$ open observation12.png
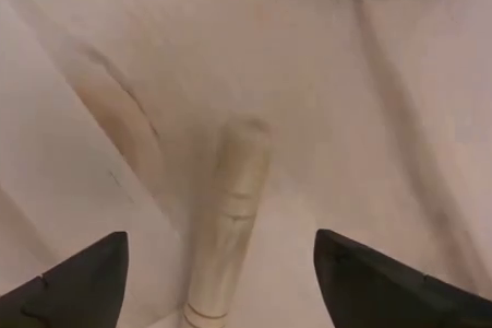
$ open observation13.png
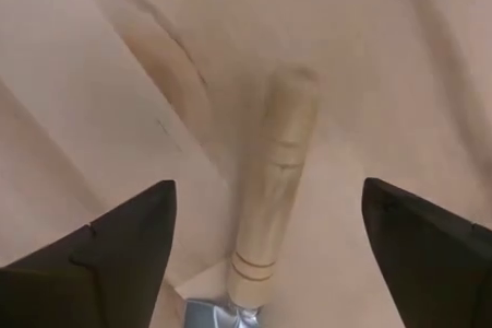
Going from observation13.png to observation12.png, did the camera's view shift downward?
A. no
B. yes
A
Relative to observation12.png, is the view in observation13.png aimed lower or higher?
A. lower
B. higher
A
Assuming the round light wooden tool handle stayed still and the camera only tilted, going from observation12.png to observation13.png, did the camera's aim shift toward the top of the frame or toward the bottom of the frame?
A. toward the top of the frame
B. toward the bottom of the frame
B
